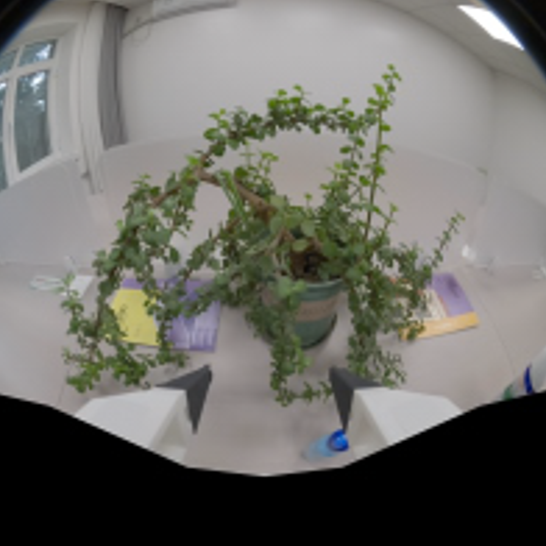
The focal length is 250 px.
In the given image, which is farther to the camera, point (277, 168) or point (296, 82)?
point (296, 82)

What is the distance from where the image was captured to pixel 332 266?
27.0 cm

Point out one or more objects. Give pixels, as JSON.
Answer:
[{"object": "white table", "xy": [9, 335]}, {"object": "green plant", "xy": [279, 243]}]

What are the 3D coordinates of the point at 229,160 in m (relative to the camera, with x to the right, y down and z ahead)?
(-0.073, -0.193, 0.382)

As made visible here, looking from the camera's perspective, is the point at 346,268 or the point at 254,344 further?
the point at 254,344

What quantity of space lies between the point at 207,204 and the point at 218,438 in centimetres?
40.1

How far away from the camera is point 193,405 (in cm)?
10.8

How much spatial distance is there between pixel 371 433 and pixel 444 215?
53.9cm

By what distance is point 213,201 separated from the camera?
43.2 cm

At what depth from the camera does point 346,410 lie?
0.11m

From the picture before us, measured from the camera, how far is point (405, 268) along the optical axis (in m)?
0.33

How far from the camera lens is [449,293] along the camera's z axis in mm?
500

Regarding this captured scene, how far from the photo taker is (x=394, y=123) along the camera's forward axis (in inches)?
58.61

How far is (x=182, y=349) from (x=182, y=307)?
0.573 feet

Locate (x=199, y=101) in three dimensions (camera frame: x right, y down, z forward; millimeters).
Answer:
(-558, -1303, 1456)

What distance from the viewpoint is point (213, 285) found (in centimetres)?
27.5

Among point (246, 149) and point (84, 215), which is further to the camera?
point (84, 215)

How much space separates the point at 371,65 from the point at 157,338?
2.09 m
